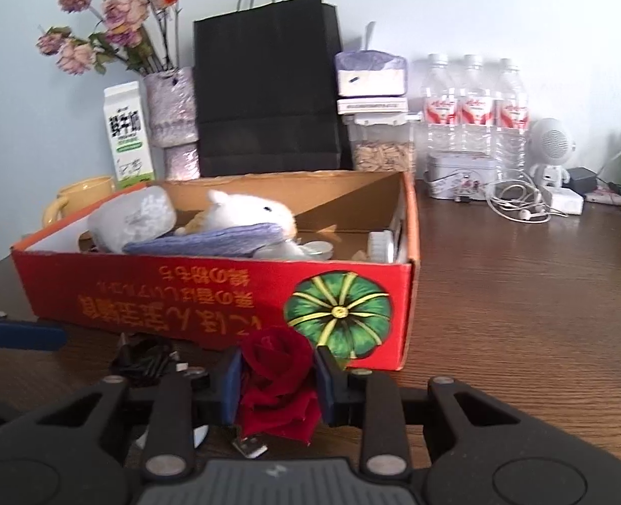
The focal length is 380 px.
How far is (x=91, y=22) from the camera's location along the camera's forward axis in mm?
704

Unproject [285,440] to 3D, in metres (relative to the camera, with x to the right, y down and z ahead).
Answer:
(-0.011, 0.092, 0.169)

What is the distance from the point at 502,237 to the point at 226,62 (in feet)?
1.668

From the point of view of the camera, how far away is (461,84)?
550 millimetres

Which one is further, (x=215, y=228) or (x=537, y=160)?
(x=537, y=160)

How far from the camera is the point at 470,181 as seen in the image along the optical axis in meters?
0.513

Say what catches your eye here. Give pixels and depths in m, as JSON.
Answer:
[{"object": "black paper bag", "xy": [267, 89], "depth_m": 0.573}, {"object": "milk carton", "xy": [128, 135], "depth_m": 0.617}]

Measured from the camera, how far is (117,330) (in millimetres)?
253

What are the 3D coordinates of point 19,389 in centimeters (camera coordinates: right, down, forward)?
(-20.4, 9.6, 19.3)

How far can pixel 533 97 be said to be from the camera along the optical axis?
537mm

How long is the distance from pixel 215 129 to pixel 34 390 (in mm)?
536

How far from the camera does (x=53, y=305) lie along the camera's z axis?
0.866 ft

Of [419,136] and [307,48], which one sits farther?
[419,136]

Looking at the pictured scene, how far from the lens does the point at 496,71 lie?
20.71 inches

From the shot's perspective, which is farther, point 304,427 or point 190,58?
point 190,58

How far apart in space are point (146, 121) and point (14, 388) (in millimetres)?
583

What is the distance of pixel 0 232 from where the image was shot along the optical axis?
1164mm

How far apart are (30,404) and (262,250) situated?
188 millimetres
